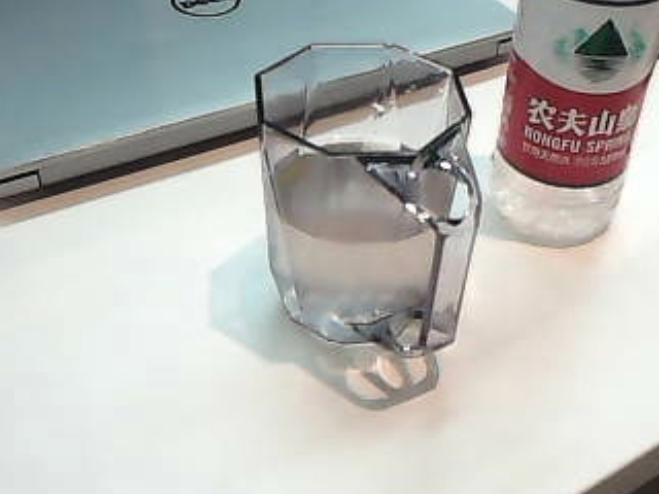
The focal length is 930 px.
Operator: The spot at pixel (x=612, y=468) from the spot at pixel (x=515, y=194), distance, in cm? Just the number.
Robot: 14.6
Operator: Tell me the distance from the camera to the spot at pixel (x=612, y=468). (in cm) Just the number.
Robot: 33.9
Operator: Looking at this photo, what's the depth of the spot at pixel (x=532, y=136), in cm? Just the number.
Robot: 40.9
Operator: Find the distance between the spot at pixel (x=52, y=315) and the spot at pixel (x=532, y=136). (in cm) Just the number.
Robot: 21.8
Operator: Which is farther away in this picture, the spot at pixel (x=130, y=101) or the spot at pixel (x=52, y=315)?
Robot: spot at pixel (x=130, y=101)
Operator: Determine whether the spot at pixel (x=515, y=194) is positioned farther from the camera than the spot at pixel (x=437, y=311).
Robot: yep
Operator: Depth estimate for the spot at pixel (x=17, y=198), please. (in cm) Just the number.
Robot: 45.8
